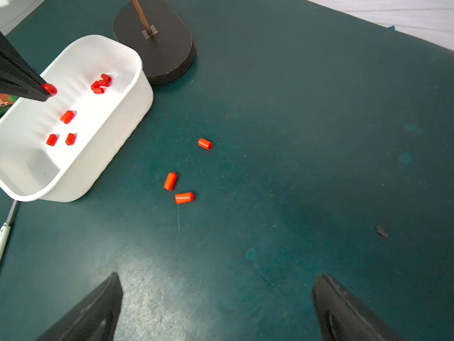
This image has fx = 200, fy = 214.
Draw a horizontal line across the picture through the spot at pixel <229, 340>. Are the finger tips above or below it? Above.
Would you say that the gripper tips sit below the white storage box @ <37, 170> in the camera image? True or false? True.
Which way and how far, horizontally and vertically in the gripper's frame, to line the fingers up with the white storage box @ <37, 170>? Left: 293 mm, down: 54 mm.
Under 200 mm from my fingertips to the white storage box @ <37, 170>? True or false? False.
